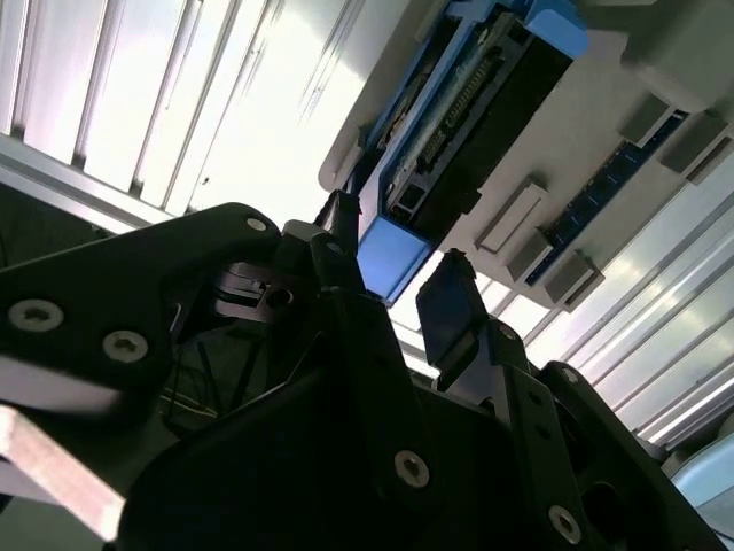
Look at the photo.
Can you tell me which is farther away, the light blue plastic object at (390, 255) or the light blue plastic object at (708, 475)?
the light blue plastic object at (708, 475)
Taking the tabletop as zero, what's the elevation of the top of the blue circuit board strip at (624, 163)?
~3.1 centimetres
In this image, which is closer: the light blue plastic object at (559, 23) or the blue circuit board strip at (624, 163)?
the light blue plastic object
